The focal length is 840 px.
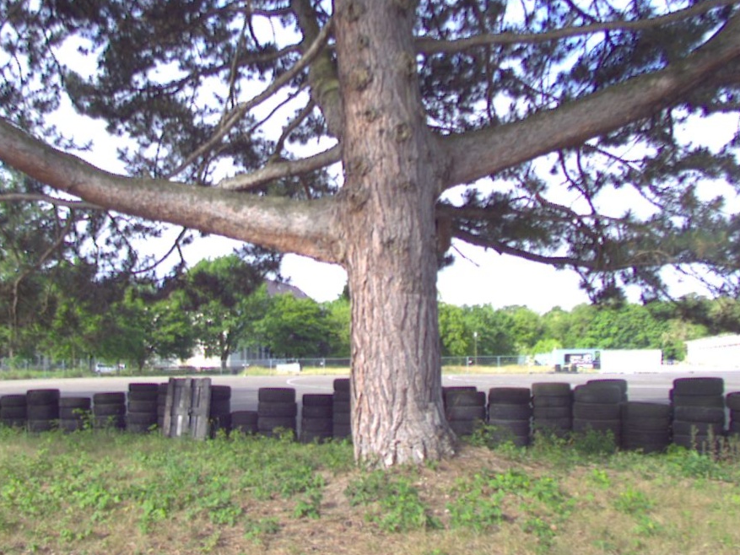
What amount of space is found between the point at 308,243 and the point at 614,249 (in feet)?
11.8

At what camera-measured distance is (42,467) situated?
9.26m

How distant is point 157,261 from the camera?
1324cm

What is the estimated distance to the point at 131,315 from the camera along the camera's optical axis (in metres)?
12.8

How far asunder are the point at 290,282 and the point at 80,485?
6.38m

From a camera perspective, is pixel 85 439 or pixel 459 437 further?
pixel 85 439

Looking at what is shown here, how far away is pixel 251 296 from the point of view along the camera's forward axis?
47.2 ft

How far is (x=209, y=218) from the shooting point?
354 inches

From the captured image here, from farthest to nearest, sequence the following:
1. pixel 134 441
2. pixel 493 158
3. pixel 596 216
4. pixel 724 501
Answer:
pixel 134 441 → pixel 596 216 → pixel 493 158 → pixel 724 501

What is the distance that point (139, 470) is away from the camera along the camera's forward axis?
30.1 ft

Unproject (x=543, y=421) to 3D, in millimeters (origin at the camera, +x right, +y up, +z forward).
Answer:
(2631, -2167, 13360)

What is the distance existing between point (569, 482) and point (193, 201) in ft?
15.3

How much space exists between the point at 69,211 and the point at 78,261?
208 centimetres

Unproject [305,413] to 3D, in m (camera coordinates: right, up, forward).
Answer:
(-1.11, -2.27, 14.27)

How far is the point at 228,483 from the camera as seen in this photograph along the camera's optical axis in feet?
27.2

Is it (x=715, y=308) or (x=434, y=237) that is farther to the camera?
(x=715, y=308)

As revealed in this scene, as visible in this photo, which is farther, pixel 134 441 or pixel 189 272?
pixel 189 272

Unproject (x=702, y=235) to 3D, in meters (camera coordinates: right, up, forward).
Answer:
(3.27, 0.38, 9.03)

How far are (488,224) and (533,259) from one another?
224 cm

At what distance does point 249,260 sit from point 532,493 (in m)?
8.05

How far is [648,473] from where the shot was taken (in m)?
8.80

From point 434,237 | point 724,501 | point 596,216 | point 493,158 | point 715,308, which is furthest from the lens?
point 715,308

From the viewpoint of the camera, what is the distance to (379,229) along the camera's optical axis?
786cm
